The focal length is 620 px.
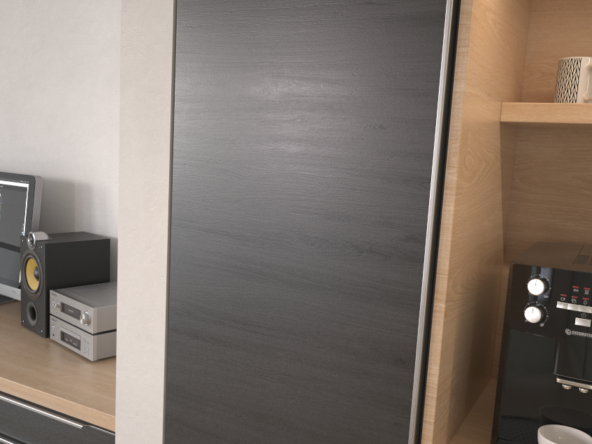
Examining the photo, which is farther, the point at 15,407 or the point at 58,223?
the point at 58,223

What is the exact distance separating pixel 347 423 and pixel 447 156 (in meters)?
0.55

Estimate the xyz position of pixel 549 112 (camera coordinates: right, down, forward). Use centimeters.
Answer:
(53, -23, 132)

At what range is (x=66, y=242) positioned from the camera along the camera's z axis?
2.09 meters

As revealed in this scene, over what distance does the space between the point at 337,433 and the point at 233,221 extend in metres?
0.48

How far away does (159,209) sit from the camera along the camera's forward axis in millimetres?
1396

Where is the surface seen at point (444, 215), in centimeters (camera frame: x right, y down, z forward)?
(26, -1, 110)

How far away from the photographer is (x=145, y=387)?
1.46 m

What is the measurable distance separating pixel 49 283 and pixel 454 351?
1419 mm

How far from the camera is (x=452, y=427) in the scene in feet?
4.22

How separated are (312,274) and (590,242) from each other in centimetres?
75

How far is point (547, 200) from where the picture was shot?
5.15 ft

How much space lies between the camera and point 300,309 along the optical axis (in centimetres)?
125

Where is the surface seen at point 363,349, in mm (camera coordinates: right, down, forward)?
(129, 245, 1189)

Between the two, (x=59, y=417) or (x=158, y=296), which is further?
(x=59, y=417)

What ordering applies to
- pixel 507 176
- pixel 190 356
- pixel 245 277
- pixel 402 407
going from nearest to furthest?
pixel 402 407, pixel 245 277, pixel 190 356, pixel 507 176

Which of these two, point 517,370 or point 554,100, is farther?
point 554,100

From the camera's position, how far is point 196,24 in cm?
131

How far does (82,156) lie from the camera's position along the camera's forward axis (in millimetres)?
2320

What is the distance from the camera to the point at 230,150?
1.30 metres

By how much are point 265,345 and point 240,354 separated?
7 cm

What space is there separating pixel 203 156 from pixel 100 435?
0.78 metres

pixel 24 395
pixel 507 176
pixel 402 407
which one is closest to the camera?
pixel 402 407
